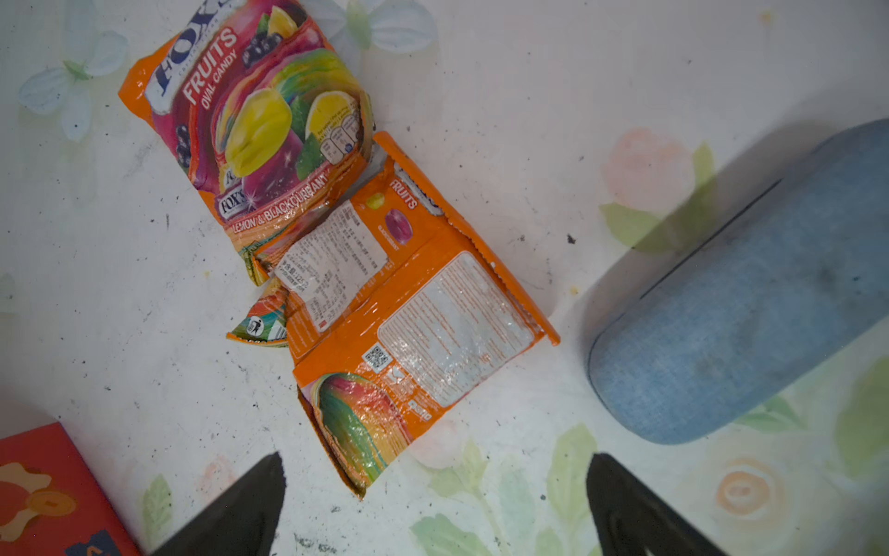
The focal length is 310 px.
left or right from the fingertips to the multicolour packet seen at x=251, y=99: left
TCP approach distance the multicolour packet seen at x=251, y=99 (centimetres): 13.2
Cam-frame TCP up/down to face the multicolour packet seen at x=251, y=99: up
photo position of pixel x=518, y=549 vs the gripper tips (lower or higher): lower
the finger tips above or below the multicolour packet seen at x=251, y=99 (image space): below
